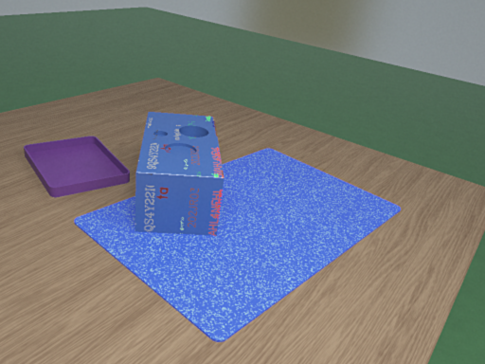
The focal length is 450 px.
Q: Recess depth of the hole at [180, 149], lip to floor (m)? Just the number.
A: 0.004
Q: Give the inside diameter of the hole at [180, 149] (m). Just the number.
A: 0.038
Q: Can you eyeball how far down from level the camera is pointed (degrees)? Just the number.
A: 28
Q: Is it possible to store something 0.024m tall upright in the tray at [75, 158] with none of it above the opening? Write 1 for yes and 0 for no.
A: 0
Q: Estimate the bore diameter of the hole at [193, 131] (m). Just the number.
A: 0.040
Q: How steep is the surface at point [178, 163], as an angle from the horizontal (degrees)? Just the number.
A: 0
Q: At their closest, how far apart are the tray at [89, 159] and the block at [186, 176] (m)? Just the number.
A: 0.019
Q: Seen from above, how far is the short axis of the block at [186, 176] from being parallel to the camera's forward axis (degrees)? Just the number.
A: 84
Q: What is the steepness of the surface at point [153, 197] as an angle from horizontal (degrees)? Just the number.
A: 90
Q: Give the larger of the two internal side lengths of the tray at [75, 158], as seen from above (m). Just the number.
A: 0.136
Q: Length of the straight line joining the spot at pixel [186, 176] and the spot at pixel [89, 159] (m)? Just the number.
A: 0.238
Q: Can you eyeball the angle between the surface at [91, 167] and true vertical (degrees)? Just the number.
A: 90
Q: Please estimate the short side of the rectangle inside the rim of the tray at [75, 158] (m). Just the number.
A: 0.106
